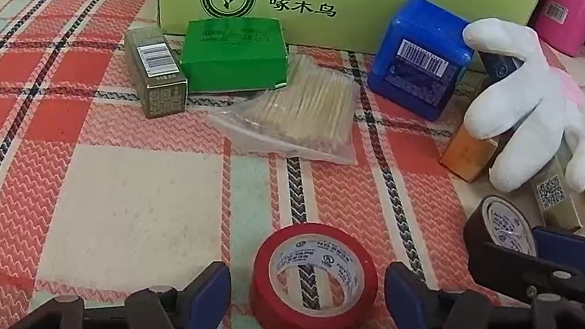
Q: If you nudge a selection box from the white glove to the green packet at pixel (233, 55) on this image using arrow keys, do you press right or left?
(A) right
(B) left
A: B
Q: To slide the red tape roll at pixel (313, 284) horizontally in the image until it touches the white glove, which way does the red tape roll at pixel (313, 284) move, left or right?
(A) right
(B) left
A: A
Q: Starting at the middle of the photo, does the path to the blue box at pixel (416, 63) head towards or away from the right border?
(A) away from
(B) towards
A: B
Q: Pushing the gold carton at pixel (156, 69) from its left side in the image, would it travel toward the middle or the edge of the photo?
(A) the middle
(B) the edge
A: A
Q: If a robot sorting these two by position mixed up its rule and ordered them left-to-right instead of right-to-left, which comes first, the green packet at pixel (233, 55) or the black tape roll at pixel (503, 229)?
(A) the black tape roll
(B) the green packet
A: B
Q: Would it be wrong to say the part of the blue box at pixel (416, 63) is in the left half of the picture?
(A) yes
(B) no
A: A
